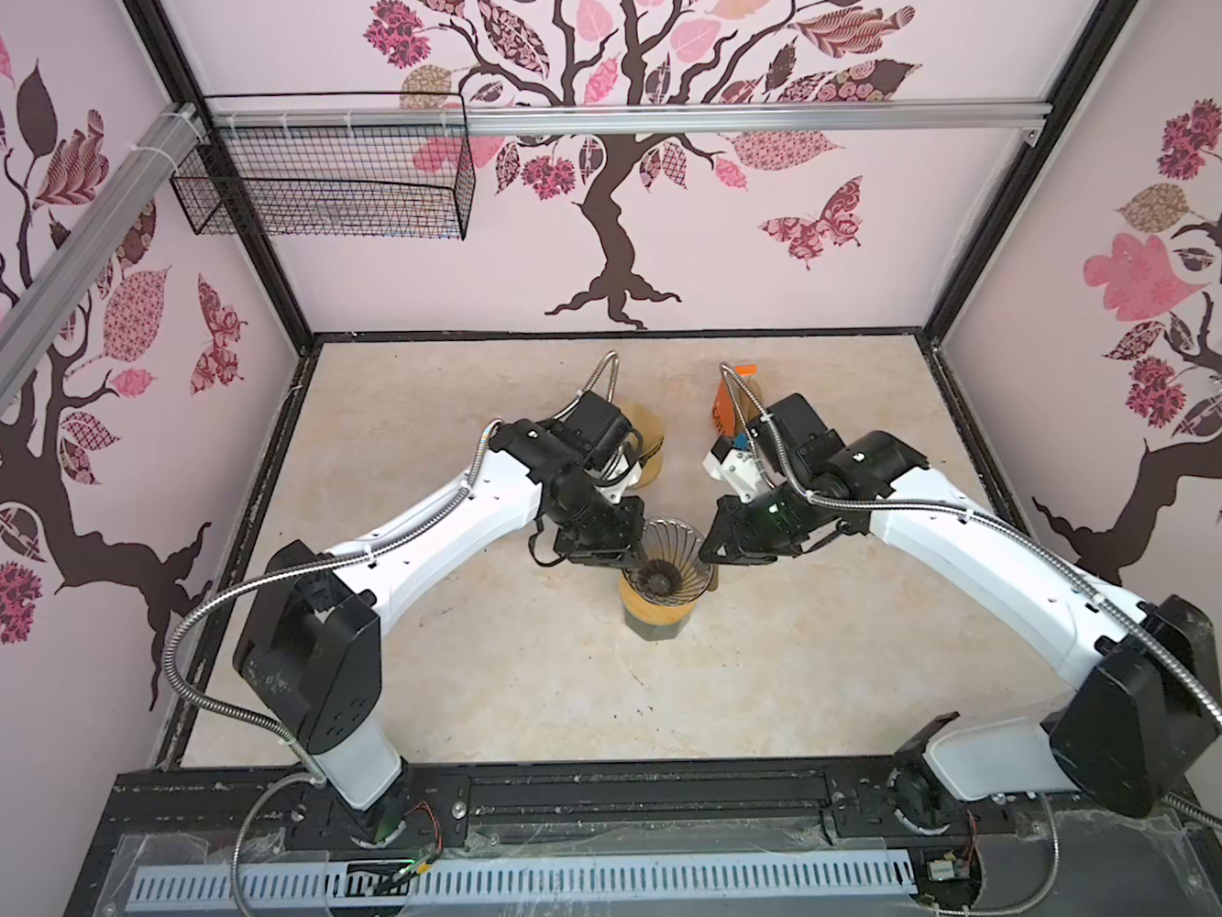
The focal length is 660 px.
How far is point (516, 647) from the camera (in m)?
0.876
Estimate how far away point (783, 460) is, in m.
0.656
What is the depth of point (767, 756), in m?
0.789
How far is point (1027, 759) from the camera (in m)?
0.535
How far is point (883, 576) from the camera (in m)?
0.933
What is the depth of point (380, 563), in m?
0.472
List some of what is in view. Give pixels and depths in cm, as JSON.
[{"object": "grey glass server with knob", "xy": [654, 631], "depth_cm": 85.9}, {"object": "brown paper filter stack holder", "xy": [732, 411], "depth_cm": 101.3}, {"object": "black base rail frame", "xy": [844, 816], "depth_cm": 74.6}]
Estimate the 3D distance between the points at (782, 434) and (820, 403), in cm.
52.7
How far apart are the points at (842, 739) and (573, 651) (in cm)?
34.5
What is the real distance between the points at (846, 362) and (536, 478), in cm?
81.8
